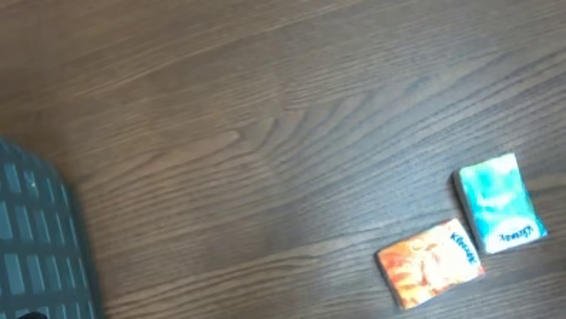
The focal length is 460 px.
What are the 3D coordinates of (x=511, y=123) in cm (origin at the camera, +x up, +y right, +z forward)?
(3.3, 20.7, 41.2)

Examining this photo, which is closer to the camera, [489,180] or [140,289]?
[489,180]

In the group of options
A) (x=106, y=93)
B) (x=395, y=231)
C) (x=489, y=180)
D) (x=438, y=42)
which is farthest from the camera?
(x=106, y=93)

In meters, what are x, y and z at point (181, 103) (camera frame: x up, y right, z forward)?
(0.055, -0.098, 0.461)

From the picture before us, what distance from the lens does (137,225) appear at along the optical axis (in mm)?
442

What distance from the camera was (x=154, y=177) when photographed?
0.449 m

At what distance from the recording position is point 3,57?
0.500 meters

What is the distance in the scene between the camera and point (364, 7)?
1.490 ft

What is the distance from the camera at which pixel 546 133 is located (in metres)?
0.405

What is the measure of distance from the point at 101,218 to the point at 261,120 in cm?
18.0

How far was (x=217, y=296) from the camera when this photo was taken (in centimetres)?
41.7

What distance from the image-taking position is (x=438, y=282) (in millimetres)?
364

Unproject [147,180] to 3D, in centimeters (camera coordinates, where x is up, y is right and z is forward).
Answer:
(-2.0, -12.9, 44.9)

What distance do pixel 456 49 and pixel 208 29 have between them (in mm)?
243

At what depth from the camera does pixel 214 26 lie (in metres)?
0.473

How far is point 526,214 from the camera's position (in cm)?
36.5

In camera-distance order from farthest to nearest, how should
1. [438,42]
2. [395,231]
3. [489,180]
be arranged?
[438,42] > [395,231] > [489,180]

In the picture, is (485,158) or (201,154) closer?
(485,158)

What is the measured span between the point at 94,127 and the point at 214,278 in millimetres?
193

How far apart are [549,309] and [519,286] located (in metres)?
0.030

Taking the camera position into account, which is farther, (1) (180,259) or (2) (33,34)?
(2) (33,34)

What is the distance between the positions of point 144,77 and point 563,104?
0.399m

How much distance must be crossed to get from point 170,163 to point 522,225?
1.042 feet
